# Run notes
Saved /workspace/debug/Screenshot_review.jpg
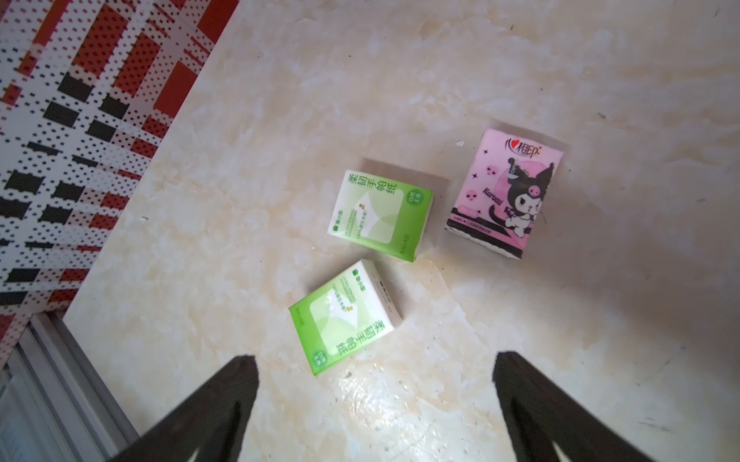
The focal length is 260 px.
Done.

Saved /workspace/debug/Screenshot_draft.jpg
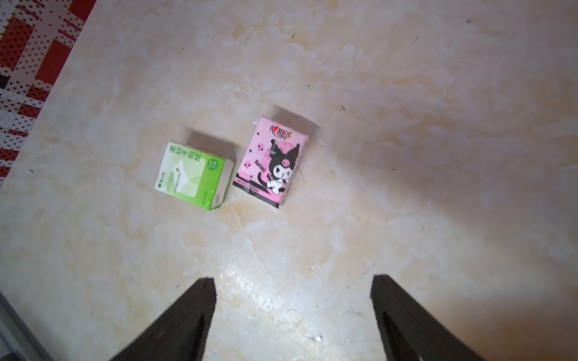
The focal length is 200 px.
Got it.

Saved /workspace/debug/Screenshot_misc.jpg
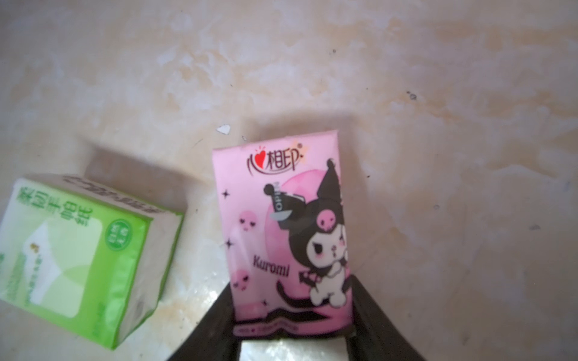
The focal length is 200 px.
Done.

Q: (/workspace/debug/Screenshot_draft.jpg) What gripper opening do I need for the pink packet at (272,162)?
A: 5.2 centimetres
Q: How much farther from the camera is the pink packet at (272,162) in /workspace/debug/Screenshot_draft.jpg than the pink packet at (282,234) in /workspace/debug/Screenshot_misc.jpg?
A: 12.4 centimetres
